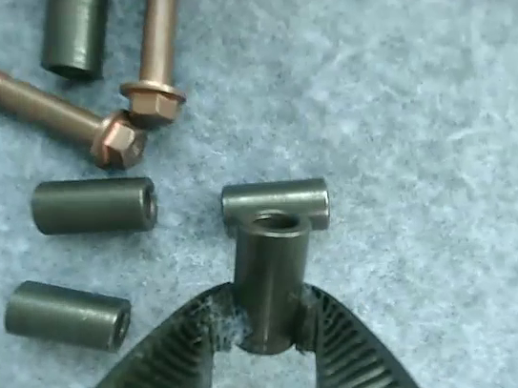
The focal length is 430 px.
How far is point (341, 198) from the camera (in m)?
0.153
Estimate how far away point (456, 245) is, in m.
0.155
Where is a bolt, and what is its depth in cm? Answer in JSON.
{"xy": [155, 101], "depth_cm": 13.3}
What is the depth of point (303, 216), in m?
0.115
